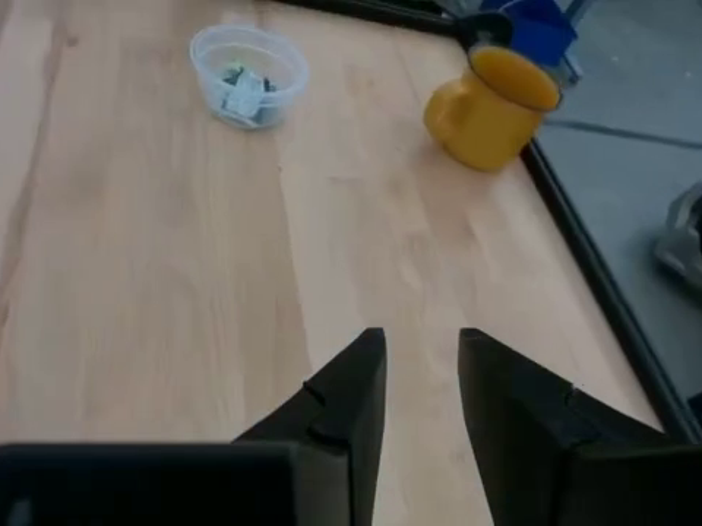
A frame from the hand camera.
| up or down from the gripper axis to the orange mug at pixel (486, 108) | up |
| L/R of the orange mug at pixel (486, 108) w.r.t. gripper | right |
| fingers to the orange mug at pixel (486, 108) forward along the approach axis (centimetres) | 40.0 |
